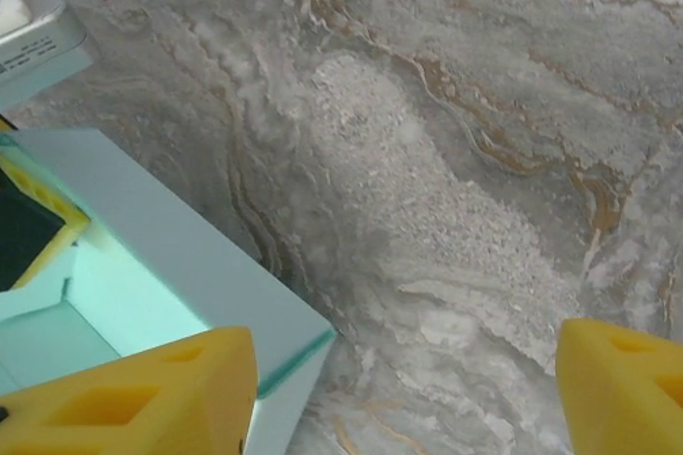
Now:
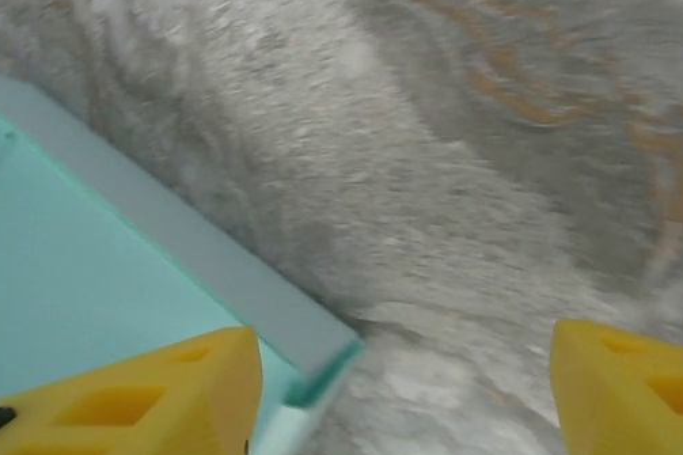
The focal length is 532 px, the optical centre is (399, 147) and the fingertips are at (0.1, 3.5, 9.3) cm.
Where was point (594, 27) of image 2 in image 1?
[551, 119]
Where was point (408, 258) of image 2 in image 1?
[437, 252]
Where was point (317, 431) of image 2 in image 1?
[370, 368]
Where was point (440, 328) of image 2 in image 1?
[456, 295]
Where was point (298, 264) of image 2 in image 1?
[365, 256]
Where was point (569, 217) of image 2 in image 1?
[537, 226]
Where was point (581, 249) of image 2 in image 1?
[544, 245]
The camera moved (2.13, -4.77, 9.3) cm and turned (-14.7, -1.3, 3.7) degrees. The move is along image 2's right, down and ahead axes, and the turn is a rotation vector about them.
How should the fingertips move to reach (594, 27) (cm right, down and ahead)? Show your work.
In image 1: (551, 119)
Lens distortion: small
With the camera's turn undone = (551, 119) rotated by (14.7, 1.3, -3.7) degrees = (565, -35)
Shift in y = -35 - 27 = -62 px
Pixels from centre = -35 - 147 = -182 px
Depth = (focal length × move down - pixels from centre × move ahead) / shift = (532 × (-4.77) - (-182) × 9.3) / (-62) = (-2537.64 - (-1692.6)) / (-62) = -845.04 / (-62) = 13.6 cm
Right of the camera = (x - centre x) × depth / focal length = (594 - 399) × 13.6 / 532 = 5.0 cm
Down from the camera = (y - centre y) × depth / focal length = (27 - 147) × 13.6 / 532 = -3.1 cm
From the fingertips = (right, down, depth) - fingertips = (5.0, -3.1, 13.6) - (0.1, 3.5, 9.3) = (4.9, -6.6, 4.3) cm
Between the fingers? no
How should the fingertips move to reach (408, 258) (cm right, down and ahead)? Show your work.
In image 1: (437, 252)
Lens distortion: small
With the camera's turn undone = (437, 252) rotated by (14.7, 1.3, -3.7) degrees = (451, 111)
Shift in y = 111 - 258 = -147 px
Pixels from centre = 111 - 147 = -36 px
Depth = (focal length × move down - pixels from centre × move ahead) / shift = (532 × (-4.77) - (-36) × 9.3) / (-147) = (-2537.64 - (-334.8)) / (-147) = -2202.84 / (-147) = 15.0 cm
Right of the camera = (x - centre x) × depth / focal length = (408 - 399) × 15.0 / 532 = 0.3 cm
Down from the camera = (y - centre y) × depth / focal length = (258 - 147) × 15.0 / 532 = 3.1 cm
From the fingertips = (right, down, depth) - fingertips = (0.3, 3.1, 15.0) - (0.1, 3.5, 9.3) = (0.2, -0.4, 5.7) cm
Between the fingers? no
